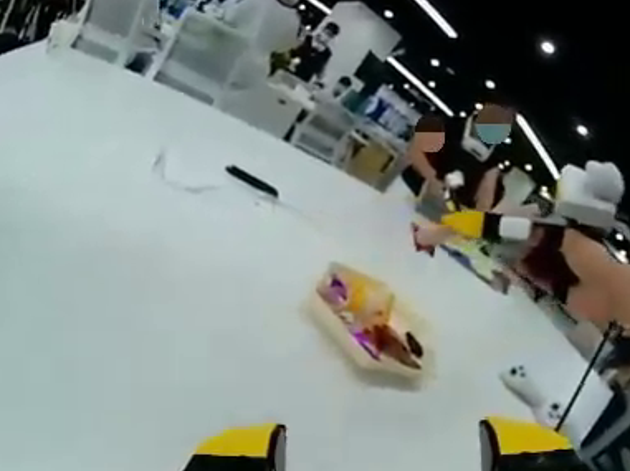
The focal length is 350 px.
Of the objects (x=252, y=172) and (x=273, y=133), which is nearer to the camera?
(x=252, y=172)

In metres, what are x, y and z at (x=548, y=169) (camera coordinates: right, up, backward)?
(3.565, 1.111, -4.520)

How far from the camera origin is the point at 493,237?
12.41 inches

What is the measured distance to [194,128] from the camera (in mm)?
769

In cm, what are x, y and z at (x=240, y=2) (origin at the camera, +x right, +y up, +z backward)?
(-53.2, 145.9, -182.7)

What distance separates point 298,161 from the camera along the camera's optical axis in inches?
42.20

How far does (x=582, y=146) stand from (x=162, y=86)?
16.790 feet

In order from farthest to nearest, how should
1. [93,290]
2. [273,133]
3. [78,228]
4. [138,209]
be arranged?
[273,133]
[138,209]
[78,228]
[93,290]

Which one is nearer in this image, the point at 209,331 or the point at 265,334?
the point at 209,331

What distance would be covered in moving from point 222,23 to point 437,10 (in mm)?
3131

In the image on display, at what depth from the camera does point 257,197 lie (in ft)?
2.136

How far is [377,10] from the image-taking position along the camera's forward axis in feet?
15.824

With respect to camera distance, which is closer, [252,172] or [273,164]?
[252,172]

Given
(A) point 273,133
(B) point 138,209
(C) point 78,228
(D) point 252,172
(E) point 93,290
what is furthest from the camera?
(A) point 273,133

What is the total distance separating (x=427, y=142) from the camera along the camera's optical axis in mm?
1751

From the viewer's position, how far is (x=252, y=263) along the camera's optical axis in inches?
18.15

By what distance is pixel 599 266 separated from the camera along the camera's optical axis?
0.247m

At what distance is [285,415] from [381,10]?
19.772ft

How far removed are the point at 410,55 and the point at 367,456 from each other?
5800mm

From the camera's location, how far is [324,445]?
272 mm

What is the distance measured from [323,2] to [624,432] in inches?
276.77

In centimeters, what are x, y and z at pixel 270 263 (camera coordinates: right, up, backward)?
(-6.3, -3.8, -48.6)

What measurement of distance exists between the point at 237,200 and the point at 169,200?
0.477 feet
